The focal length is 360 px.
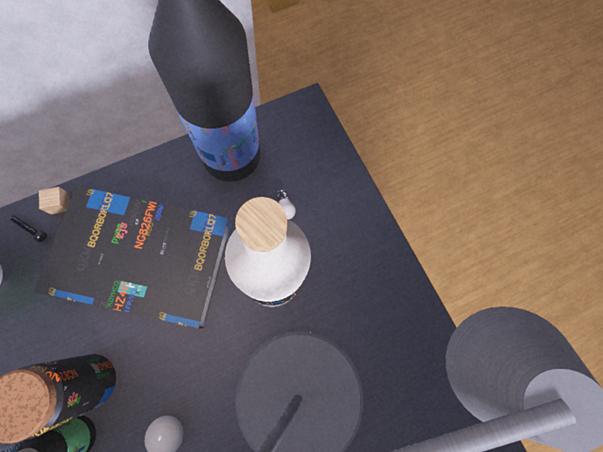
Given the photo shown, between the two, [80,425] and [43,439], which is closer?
[43,439]

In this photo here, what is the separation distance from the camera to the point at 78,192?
481 mm

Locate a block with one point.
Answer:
(53, 200)

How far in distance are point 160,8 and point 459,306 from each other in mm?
1382

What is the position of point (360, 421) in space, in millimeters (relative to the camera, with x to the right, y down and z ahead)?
(71, 238, 451)

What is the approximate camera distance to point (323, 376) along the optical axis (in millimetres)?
458

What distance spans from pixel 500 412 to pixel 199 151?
0.404 metres

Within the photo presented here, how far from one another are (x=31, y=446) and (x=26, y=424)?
6.7cm

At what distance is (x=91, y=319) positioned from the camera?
475 mm

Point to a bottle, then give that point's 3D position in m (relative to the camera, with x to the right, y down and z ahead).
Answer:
(267,262), at (-0.025, 0.026, 0.261)

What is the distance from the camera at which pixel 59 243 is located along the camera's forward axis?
1.519 ft

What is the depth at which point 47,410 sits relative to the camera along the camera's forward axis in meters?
0.323

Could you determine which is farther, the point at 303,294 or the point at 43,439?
the point at 303,294

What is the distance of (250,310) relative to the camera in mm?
490

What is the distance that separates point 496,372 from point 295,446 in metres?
0.300

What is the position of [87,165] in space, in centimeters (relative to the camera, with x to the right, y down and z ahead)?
(-62.3, -17.7, 103.1)

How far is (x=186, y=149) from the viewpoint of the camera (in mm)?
542

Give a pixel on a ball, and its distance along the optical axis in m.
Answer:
(163, 437), 0.409 m

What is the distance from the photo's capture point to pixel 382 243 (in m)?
0.523
